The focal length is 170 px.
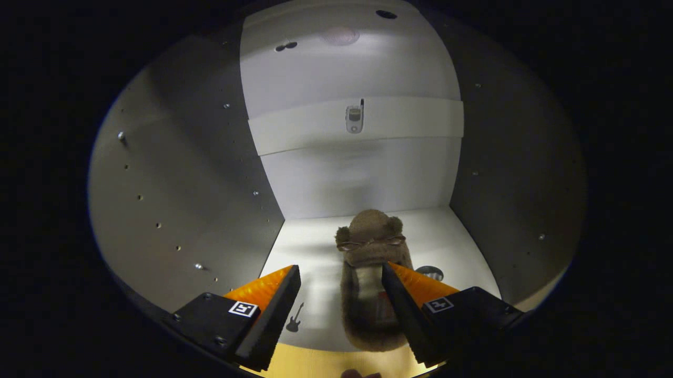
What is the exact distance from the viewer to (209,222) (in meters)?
0.14

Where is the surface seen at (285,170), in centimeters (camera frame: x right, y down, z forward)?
(-9.3, -4.9, 27.4)

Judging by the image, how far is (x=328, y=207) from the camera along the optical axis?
1.037ft

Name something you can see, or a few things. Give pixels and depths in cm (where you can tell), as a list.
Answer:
- white cross strip [410, 121]: 21.5 cm
- white floor [309, 247]: 26.5 cm
- brown fuzzy slipper [368, 294]
- white back wall [357, 178]: 27.7 cm

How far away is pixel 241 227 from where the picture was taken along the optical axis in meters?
0.20

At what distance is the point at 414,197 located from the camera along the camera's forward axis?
294 mm

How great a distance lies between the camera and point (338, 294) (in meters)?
0.18

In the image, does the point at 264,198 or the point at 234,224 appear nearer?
the point at 234,224

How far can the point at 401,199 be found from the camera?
0.979 ft

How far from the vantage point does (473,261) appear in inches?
7.10

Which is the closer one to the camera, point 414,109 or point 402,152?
point 414,109

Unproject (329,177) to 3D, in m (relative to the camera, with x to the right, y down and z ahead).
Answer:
(-0.019, -0.034, 0.279)

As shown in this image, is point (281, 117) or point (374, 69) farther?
point (281, 117)

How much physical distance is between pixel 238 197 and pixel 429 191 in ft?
1.01

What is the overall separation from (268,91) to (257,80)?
0.03 meters

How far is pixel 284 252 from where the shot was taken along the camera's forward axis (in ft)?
0.85

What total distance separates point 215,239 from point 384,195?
0.871ft

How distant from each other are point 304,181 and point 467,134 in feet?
0.95
